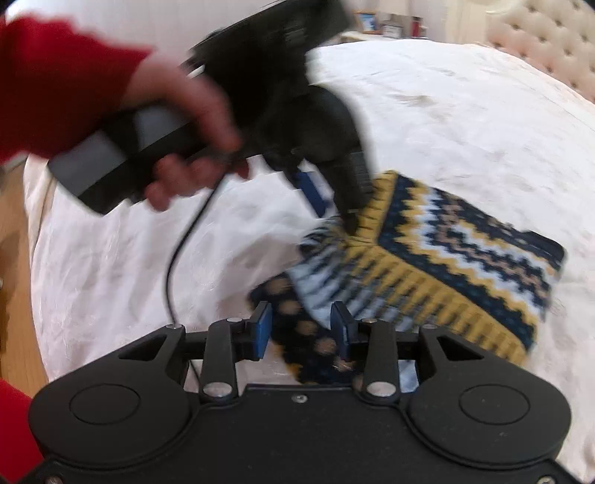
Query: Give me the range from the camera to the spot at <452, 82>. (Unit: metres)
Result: 0.581 metres
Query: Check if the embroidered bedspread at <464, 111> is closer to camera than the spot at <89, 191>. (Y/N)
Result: N
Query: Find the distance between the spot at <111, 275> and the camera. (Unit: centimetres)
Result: 24.5 centimetres
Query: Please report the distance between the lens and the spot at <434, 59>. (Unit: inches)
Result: 28.0 inches
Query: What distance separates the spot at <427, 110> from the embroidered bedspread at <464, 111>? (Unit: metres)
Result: 0.111 metres
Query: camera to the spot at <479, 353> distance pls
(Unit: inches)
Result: 2.6 inches
